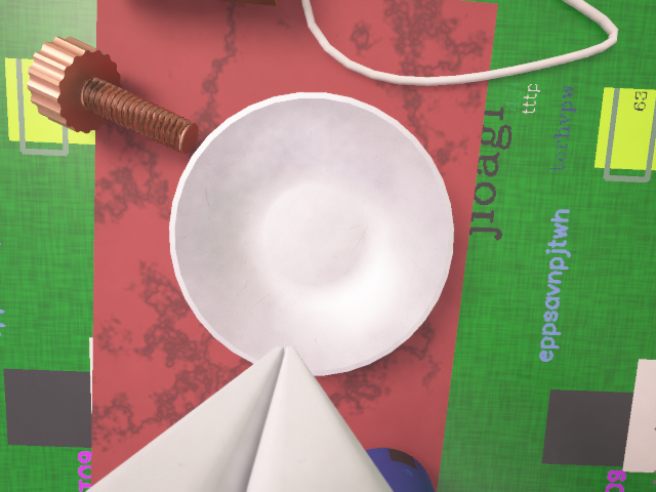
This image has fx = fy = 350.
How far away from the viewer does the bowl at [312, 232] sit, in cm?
22.8

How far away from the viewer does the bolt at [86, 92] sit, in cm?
19.1

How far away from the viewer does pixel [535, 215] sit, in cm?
23.2

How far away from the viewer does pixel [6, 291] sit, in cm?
23.5

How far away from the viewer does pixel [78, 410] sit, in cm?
24.4

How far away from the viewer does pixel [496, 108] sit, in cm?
22.5

